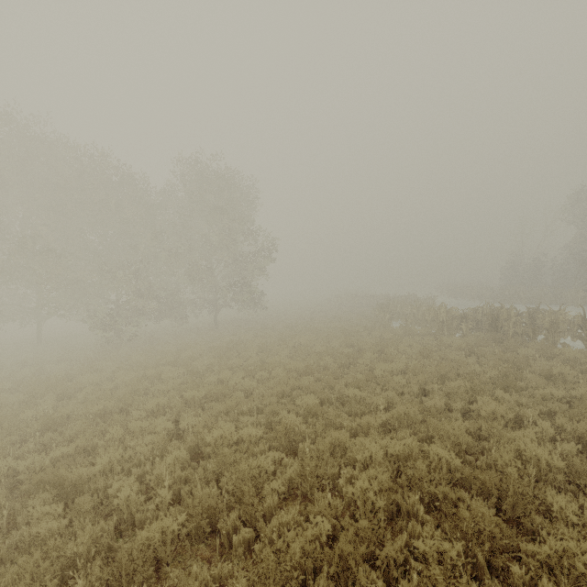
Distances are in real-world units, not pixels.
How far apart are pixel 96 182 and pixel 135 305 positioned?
336 inches

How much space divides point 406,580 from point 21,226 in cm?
2977

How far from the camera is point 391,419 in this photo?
6.95 metres

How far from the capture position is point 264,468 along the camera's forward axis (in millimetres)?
5512

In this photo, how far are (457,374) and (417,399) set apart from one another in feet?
9.71

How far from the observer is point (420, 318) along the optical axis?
2012 cm

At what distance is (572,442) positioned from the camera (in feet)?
18.1

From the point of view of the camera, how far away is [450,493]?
458 cm

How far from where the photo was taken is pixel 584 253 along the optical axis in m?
33.2

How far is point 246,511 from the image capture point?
15.3 feet

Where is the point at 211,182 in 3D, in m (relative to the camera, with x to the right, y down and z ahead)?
(-6.28, -8.46, 22.45)

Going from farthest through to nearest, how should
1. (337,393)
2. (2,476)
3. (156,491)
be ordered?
(337,393)
(2,476)
(156,491)

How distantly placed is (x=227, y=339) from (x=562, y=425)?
1628 centimetres

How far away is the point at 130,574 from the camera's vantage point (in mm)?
3691

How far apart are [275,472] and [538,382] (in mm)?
7818

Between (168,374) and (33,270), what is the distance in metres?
13.1

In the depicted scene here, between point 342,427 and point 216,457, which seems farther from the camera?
point 342,427

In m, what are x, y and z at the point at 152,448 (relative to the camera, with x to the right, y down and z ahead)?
(-3.40, 3.73, 7.08)

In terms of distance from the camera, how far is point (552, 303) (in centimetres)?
2909

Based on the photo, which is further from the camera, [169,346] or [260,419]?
[169,346]

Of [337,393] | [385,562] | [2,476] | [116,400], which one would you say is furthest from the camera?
[116,400]

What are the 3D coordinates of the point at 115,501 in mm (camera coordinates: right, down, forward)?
(-2920, 3401, 4805)

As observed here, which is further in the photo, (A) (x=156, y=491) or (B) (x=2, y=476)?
(B) (x=2, y=476)
